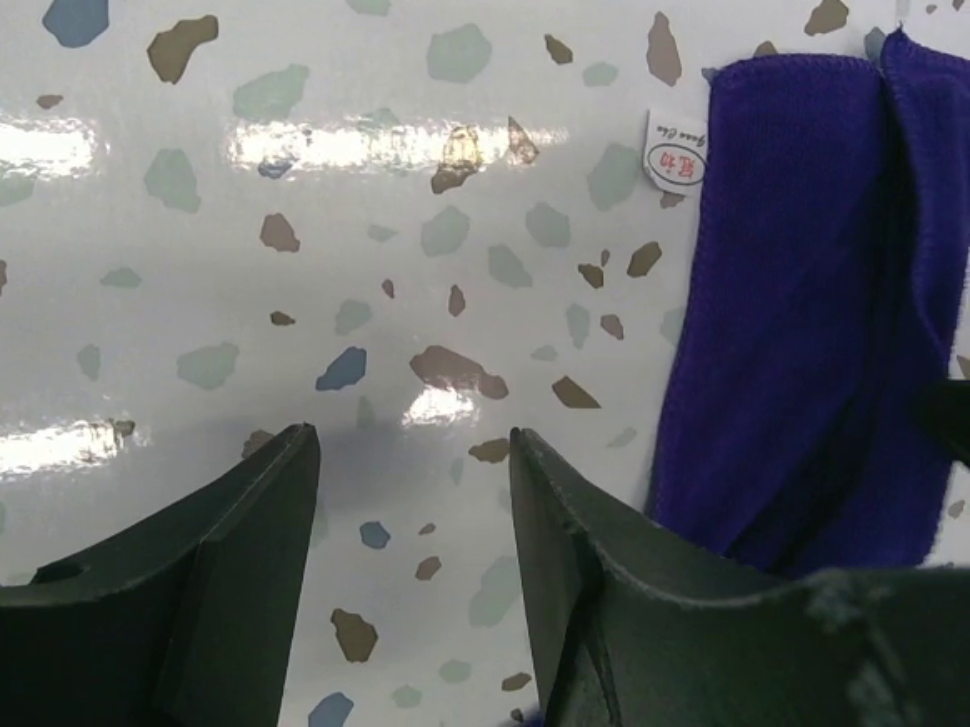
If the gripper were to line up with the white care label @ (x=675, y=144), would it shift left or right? Right.
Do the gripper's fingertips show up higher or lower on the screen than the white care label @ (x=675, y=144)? Lower.
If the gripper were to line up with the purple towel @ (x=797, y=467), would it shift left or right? Right.
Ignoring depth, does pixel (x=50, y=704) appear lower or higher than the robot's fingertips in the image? Lower.
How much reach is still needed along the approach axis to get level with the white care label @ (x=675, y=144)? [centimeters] Roughly 9.6 cm.
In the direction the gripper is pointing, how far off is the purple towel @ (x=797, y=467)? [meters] Roughly 0.035 m.
